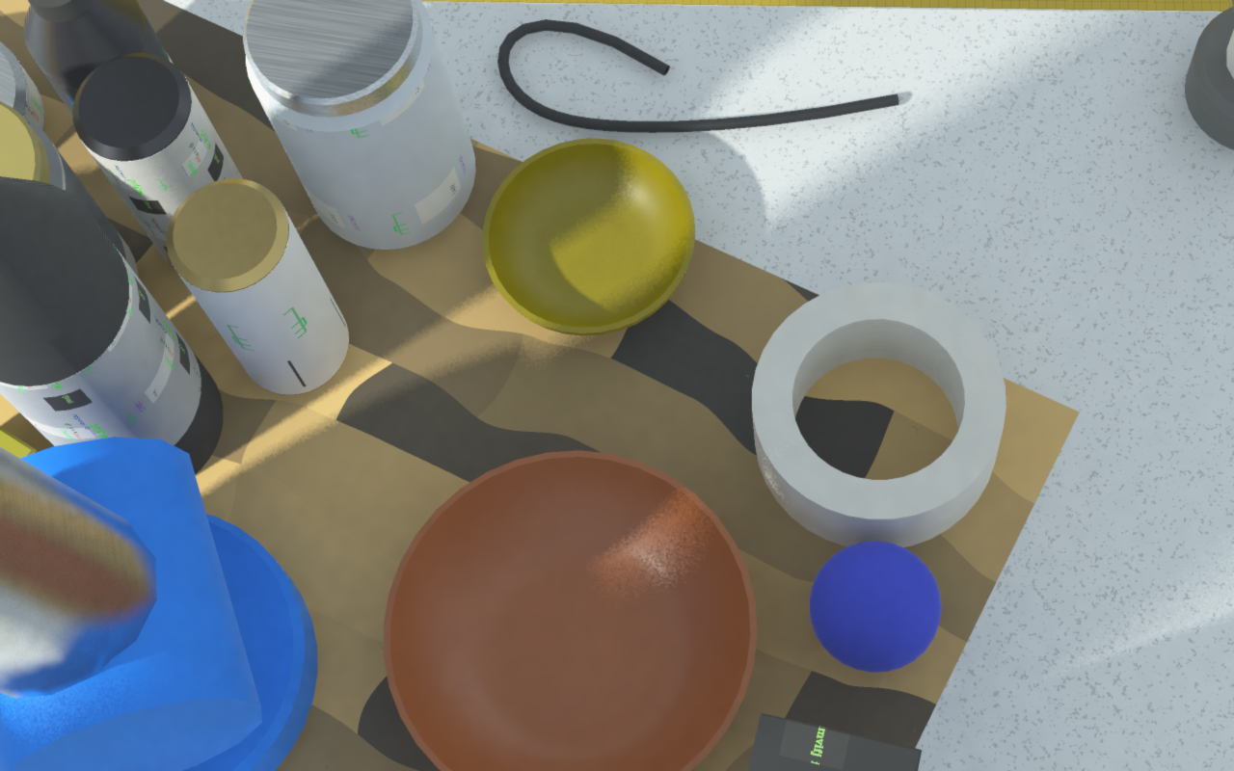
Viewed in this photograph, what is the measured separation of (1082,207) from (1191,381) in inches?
3.93

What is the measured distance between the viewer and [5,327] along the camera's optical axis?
832 mm

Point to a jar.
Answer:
(363, 114)

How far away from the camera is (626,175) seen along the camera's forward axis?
103.8 centimetres

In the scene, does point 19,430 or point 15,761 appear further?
point 19,430

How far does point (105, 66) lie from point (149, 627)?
26.0 cm

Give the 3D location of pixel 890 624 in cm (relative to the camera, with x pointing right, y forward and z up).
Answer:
(11.6, 90.8, -10.1)

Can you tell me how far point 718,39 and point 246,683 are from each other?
0.412m

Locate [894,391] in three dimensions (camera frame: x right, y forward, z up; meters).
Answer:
(0.129, 1.001, -0.003)

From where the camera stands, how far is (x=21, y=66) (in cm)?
107.3

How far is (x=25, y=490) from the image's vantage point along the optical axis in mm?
753

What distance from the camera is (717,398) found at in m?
1.007

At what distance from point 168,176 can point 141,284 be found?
62 millimetres

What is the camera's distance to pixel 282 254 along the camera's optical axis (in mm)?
910

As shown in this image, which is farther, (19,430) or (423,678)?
(19,430)

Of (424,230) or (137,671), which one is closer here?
(137,671)

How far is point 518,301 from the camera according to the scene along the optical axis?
1013 mm

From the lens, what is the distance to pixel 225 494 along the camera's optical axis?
3.320 feet
